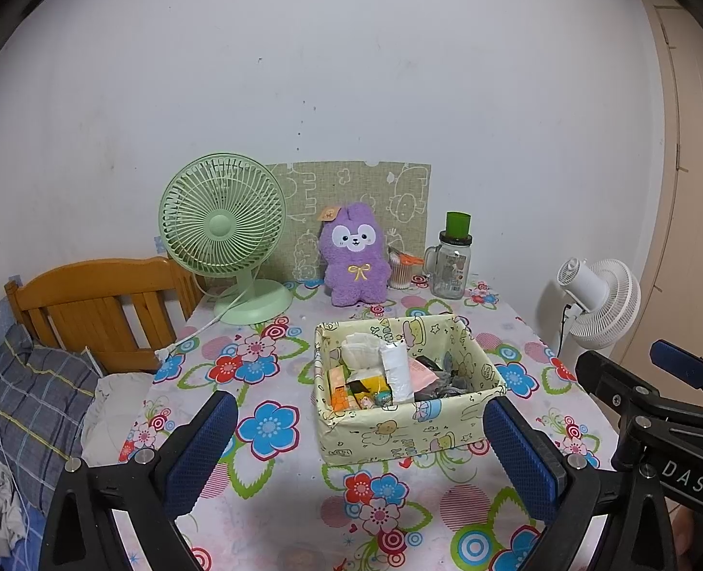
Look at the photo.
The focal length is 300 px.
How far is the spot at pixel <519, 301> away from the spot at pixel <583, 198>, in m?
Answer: About 0.411 m, straight-line.
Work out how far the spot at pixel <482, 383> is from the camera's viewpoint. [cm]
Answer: About 30.3 cm.
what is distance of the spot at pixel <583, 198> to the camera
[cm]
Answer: Close to 69.5 cm.
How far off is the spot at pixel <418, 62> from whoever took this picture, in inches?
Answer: Roughly 20.5 in from the viewpoint.
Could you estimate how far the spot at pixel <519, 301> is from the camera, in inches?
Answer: Looks like 32.6 in.
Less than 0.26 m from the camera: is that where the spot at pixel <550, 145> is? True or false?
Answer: false
